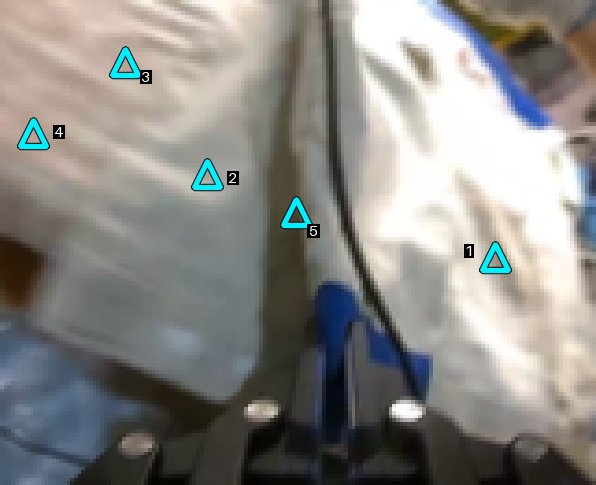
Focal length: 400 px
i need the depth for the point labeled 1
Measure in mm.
318
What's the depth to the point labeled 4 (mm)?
161
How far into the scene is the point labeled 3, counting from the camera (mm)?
205
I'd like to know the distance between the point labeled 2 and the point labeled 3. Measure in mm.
90
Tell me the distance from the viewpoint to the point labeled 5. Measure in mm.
223
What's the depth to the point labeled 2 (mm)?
202
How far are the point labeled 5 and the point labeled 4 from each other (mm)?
148
